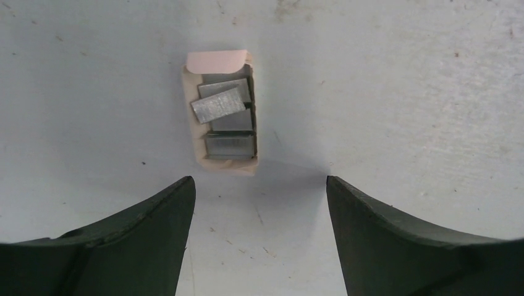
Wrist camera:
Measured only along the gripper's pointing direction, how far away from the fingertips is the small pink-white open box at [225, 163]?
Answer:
Approximately 7 millimeters.
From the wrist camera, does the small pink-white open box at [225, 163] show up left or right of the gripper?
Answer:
Left, I think.
